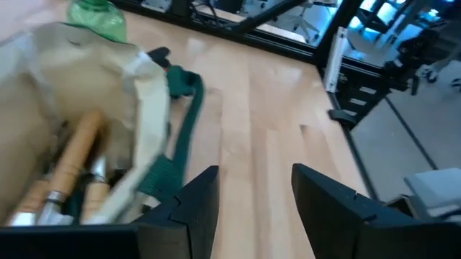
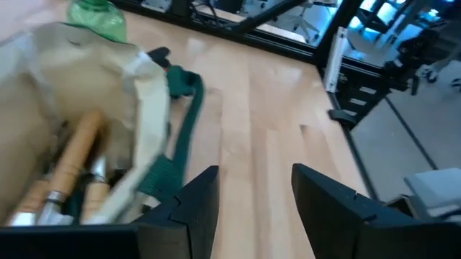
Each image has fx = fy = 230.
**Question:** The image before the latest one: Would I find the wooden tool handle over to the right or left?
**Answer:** left

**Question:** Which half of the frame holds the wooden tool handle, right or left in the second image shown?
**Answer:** left

